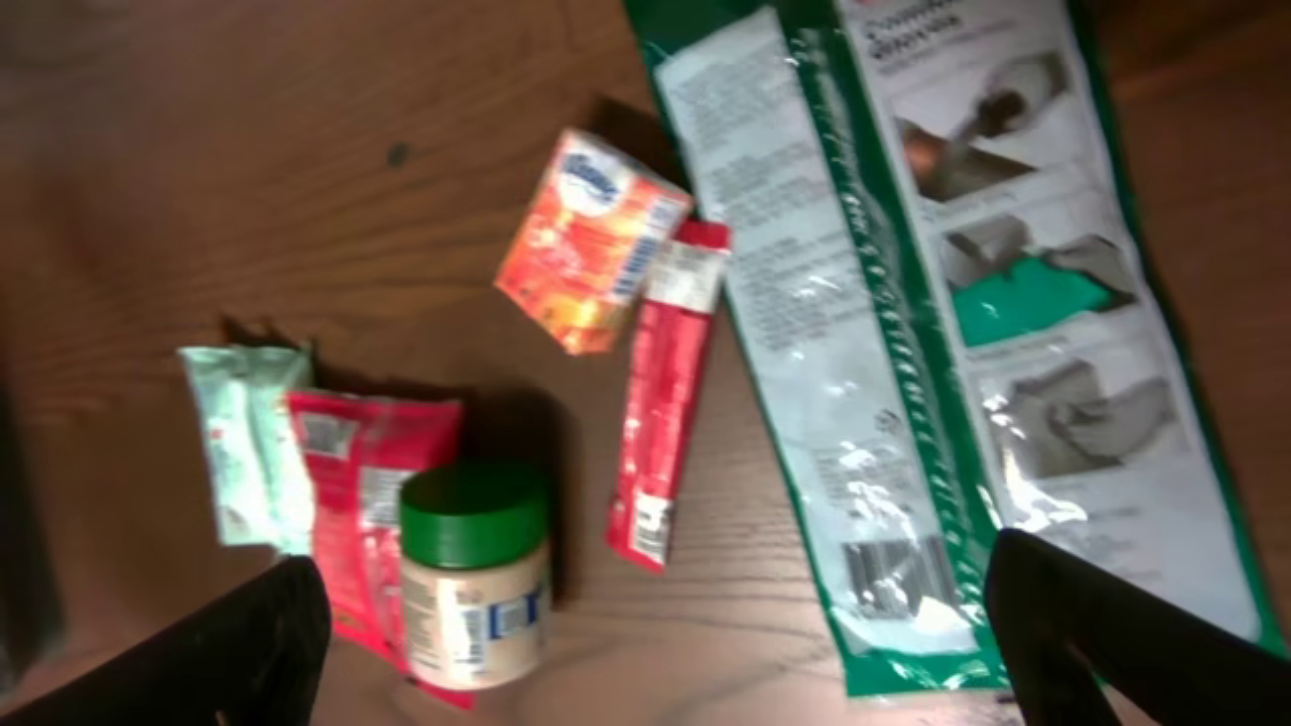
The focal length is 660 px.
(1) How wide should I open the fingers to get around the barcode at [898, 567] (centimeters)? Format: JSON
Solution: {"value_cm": 3.5}
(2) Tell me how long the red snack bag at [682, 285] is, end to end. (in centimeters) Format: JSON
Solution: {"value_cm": 15.1}
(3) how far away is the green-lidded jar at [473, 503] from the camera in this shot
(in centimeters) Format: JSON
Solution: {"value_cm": 27.6}
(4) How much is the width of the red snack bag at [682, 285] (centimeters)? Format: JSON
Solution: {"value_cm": 2.7}
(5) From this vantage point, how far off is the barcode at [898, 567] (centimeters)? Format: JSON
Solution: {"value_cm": 24.0}
